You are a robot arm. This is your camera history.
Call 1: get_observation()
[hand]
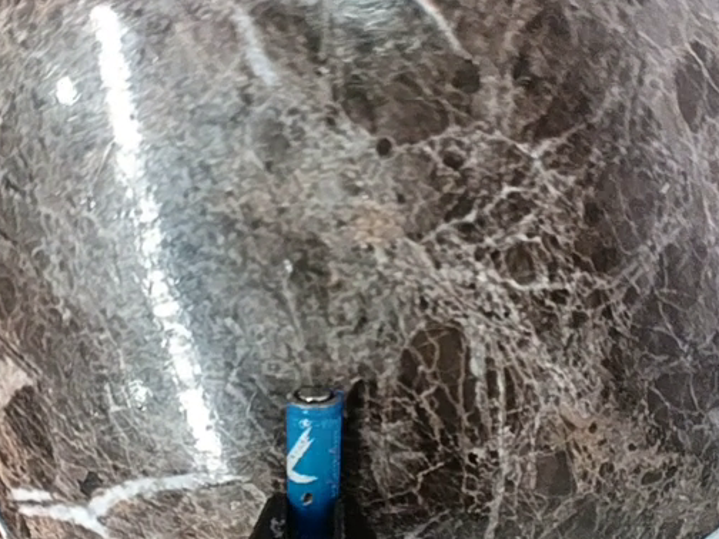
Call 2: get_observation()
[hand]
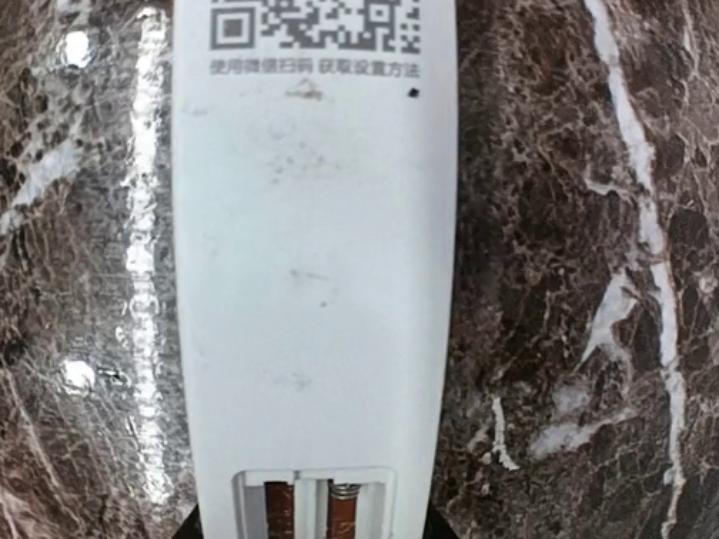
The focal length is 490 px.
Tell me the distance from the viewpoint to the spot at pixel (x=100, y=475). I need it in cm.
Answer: Its depth is about 9.2 cm.
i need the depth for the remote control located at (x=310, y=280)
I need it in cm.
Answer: Roughly 6.1 cm from the viewpoint.
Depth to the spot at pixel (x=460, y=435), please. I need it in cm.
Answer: The depth is 9.6 cm.
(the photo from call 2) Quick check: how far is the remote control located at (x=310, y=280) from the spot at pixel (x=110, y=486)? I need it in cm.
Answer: Around 7.5 cm, point to point.
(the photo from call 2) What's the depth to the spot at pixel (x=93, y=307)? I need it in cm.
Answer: It's 8.8 cm away.
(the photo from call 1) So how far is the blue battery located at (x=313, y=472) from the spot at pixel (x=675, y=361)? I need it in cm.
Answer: I get 7.9 cm.
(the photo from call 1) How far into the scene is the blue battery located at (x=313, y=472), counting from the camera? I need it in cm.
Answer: About 8.4 cm from the camera.
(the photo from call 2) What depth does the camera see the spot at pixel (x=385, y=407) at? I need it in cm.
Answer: Maybe 6.5 cm.
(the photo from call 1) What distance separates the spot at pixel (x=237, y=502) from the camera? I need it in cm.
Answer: Maybe 9.6 cm.
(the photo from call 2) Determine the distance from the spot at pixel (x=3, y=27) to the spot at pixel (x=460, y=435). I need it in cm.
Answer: Around 13.6 cm, point to point.
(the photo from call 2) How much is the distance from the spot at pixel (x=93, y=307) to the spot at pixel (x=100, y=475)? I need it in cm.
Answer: approx 3.9 cm
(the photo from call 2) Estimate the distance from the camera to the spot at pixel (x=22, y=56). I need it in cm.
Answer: Roughly 8.2 cm from the viewpoint.
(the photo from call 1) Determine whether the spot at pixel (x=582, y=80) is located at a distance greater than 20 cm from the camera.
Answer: no
